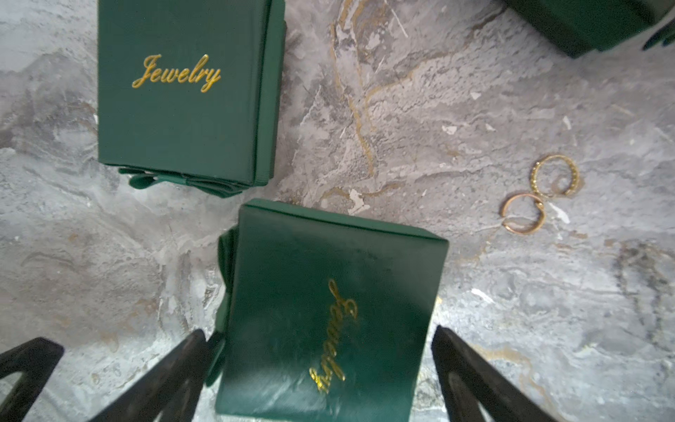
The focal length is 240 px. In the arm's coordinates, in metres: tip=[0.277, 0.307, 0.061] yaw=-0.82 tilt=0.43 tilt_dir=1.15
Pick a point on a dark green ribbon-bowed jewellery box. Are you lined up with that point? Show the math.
Dark green ribbon-bowed jewellery box: at (191, 59)
Where the gripper would land: (325, 342)
Offset right in the picture ≈ -0.065 m
Offset up in the picture ≈ 0.112 m
Picture right, in the arm's axes = (cos(yaw), sin(yaw)) = (cos(-0.82), sin(-0.82)) = (0.682, -0.731)
Picture up, in the arm's axes = (-sin(yaw), cos(yaw)) = (0.731, 0.682)
Move = offset right · picture right + offset up · picture up = -0.065 · (0.682, -0.731) + 0.112 · (0.731, 0.682) = (0.038, 0.124) m
New position = tip + move = (0.277, 0.307) + (0.038, 0.124) = (0.315, 0.431) m
Length of the move = √(0.038² + 0.124²) = 0.130 m
Lined up (within 0.02 m)? 0.130 ≥ 0.02, so no
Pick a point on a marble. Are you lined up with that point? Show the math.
Marble: at (430, 94)
Where the gripper would land: (325, 342)
Offset right in the picture ≈ 0.047 m
Offset up in the picture ≈ 0.105 m
Picture right, in the arm's axes = (cos(yaw), sin(yaw)) = (cos(-0.82), sin(-0.82)) = (0.682, -0.731)
Picture up, in the arm's axes = (-sin(yaw), cos(yaw)) = (0.731, 0.682)
Move = offset right · picture right + offset up · picture up = 0.047 · (0.682, -0.731) + 0.105 · (0.731, 0.682) = (0.109, 0.037) m
New position = tip + move = (0.277, 0.307) + (0.109, 0.037) = (0.386, 0.344) m
Length of the move = √(0.109² + 0.037²) = 0.115 m
Lined up (within 0.02 m)? 0.115 ≥ 0.02, so no
